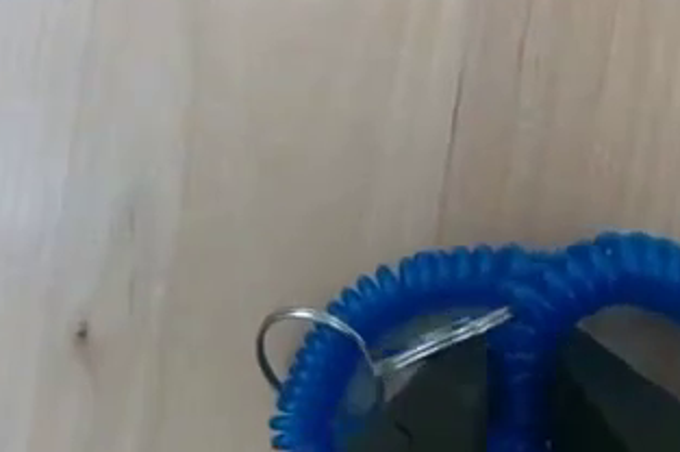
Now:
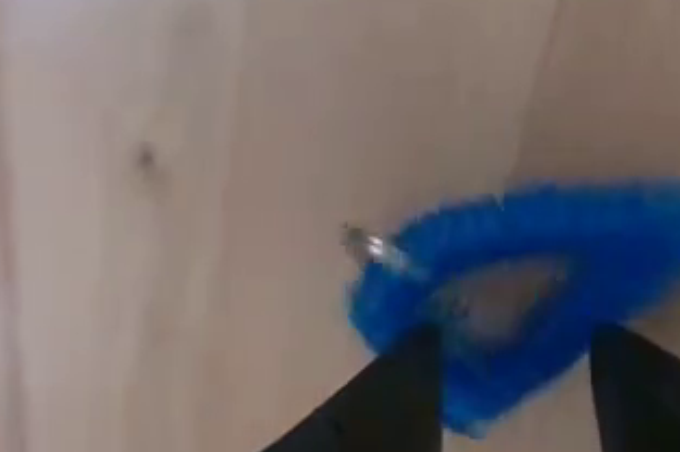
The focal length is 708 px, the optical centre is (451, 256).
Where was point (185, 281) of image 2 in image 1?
out of view
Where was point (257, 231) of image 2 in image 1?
[186, 394]
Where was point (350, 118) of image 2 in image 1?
[273, 277]
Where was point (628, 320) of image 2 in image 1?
moved
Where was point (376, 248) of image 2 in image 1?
moved
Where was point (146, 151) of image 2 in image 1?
[81, 328]
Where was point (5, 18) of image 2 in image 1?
out of view
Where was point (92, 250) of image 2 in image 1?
[23, 430]
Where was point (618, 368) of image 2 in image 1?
on the gripper
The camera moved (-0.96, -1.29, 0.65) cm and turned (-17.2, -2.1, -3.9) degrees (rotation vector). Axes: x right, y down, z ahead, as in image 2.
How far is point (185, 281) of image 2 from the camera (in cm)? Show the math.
Same point in image 1: out of view, so can't triangulate
Estimated depth ≈ 13.5 cm
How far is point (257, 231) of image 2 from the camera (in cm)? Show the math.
Same point in image 1: (186, 394)
Lens distortion: small
With the camera's turn undone = (186, 394) rotated by (17.2, 2.1, 3.9) degrees = (216, 162)
Parallax in y = 162 - 231 = -69 px
Pixels from centre = 162 - 256 = -94 px
Depth = (focal length × move down - pixels from centre × move ahead) / parallax = (708 × (-1.29) - (-94) × 0.65) / (-69) = (-913.32 - (-61.1)) / (-69) = -852.22 / (-69) = 12.4 cm
